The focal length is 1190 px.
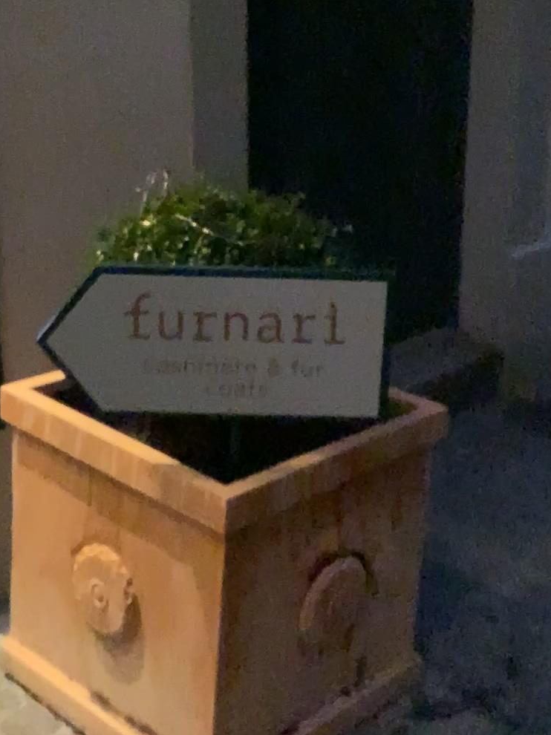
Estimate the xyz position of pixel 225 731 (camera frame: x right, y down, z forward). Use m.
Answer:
(-0.08, 0.57, 1.92)

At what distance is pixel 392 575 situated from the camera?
2081 mm

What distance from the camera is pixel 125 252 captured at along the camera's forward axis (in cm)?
179

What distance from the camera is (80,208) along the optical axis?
2433mm

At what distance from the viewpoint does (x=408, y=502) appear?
80.6 inches

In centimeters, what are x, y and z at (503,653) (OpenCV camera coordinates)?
(44, 56, 236)

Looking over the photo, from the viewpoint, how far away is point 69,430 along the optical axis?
192 centimetres

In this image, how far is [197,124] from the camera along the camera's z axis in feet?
8.58

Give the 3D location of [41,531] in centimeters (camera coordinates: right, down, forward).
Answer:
(-41, 28, 209)

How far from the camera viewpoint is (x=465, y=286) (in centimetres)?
373

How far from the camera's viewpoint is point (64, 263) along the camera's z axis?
2.43 meters

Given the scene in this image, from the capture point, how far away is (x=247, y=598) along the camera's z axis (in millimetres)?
1868
